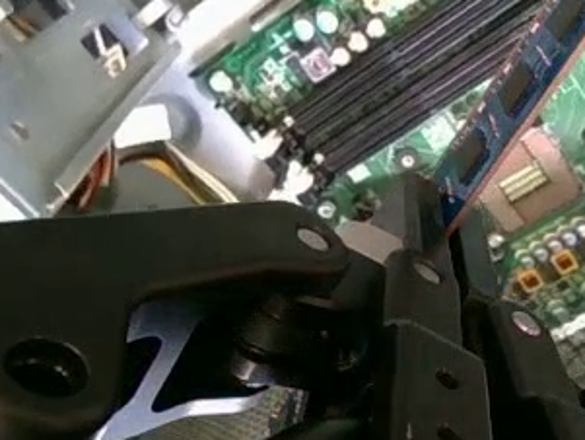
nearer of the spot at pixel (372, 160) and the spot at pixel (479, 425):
The spot at pixel (479, 425)
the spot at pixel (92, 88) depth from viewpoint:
10.2 inches
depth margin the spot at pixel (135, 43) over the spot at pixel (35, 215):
4.2 inches
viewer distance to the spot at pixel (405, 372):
3.4 inches
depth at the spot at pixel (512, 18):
11.6 inches
